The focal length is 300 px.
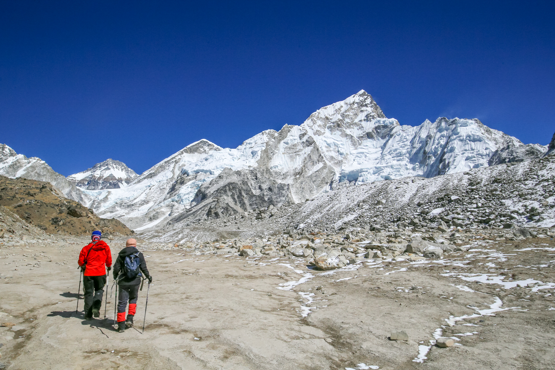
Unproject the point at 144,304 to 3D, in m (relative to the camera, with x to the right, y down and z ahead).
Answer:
(-3.44, 3.09, 7.77)

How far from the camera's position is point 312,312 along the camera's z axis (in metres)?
7.48

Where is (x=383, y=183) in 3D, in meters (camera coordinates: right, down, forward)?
(13.94, -0.12, 39.94)

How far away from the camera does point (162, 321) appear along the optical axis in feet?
20.8

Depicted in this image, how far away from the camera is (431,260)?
13297 mm

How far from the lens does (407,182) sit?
125ft

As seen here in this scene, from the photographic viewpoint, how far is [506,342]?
17.2 feet

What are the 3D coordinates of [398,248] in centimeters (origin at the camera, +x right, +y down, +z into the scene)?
(600, 318, 1516)

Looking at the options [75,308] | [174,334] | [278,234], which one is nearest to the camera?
[174,334]

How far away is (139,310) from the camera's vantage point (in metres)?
7.18

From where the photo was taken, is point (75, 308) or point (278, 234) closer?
point (75, 308)

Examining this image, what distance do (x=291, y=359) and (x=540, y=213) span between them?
24803 mm

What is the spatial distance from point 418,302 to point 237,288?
18.0 feet

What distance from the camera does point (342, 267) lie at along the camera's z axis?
43.4ft

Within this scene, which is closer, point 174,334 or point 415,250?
point 174,334

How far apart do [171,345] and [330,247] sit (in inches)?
510

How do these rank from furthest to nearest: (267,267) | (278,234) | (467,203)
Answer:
(278,234), (467,203), (267,267)

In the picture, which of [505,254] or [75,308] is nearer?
[75,308]

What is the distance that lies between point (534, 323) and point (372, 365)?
11.9ft

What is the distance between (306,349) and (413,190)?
33.4 meters

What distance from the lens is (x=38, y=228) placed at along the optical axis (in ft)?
103

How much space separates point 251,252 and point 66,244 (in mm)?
19549

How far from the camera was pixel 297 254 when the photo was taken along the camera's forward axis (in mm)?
16514
